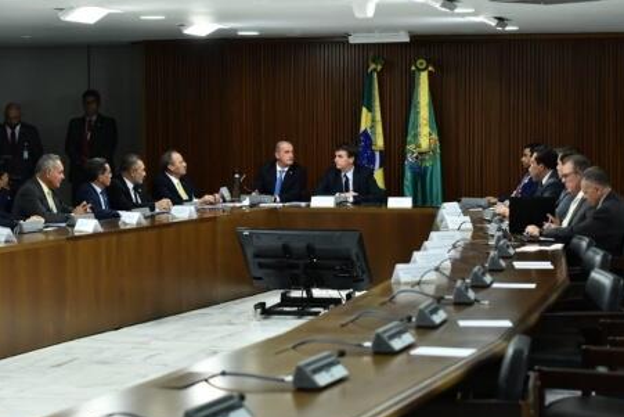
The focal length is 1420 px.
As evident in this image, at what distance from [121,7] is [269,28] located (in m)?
2.59

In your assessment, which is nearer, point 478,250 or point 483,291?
point 483,291

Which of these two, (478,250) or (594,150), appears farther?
(594,150)

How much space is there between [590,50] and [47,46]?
6280mm

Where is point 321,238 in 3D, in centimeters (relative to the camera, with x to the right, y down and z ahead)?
(7, 21, 969)

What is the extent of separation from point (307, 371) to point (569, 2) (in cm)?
767

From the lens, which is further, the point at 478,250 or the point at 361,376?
the point at 478,250

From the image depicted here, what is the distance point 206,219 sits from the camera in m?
11.3

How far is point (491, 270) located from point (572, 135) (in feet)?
25.1

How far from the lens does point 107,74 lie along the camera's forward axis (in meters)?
16.5

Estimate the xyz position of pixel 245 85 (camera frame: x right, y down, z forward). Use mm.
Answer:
(-719, -1333, 15364)

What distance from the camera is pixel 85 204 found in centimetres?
1104

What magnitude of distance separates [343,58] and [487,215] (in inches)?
172

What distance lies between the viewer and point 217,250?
11505mm

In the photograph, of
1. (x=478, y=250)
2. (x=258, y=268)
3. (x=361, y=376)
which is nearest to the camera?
(x=361, y=376)

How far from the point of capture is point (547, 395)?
716cm

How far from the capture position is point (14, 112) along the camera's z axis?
1557cm

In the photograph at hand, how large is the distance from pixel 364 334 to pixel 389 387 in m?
1.01

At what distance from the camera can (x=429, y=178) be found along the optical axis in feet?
48.7

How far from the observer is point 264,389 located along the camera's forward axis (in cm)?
398

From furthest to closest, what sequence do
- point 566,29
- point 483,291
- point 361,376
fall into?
point 566,29 → point 483,291 → point 361,376

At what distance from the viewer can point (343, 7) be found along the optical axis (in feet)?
37.8

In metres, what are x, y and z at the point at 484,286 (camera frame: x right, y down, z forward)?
(0.80, 0.36, 6.52)
